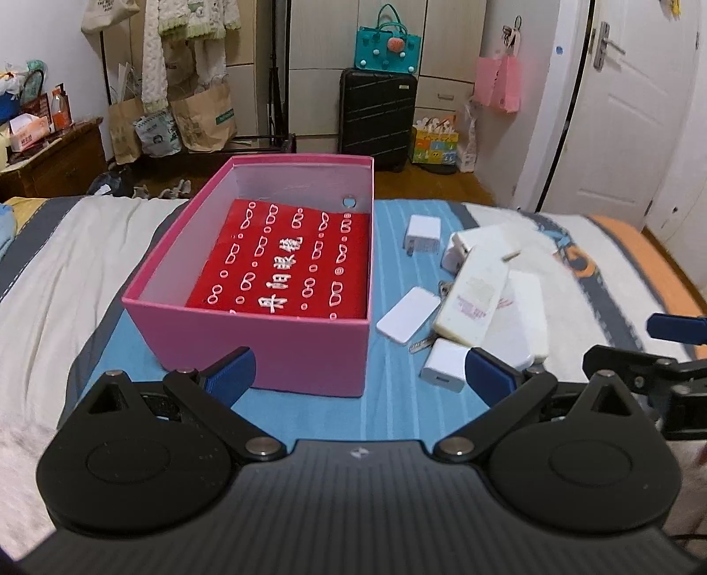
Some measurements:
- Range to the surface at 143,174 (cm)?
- The depth is 154.0 centimetres.
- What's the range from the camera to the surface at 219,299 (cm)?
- Somewhere near 35.4 centimetres.
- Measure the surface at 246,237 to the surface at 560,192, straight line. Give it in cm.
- Looks like 143.8 centimetres.
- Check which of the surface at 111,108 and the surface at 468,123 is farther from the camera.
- It would be the surface at 468,123.
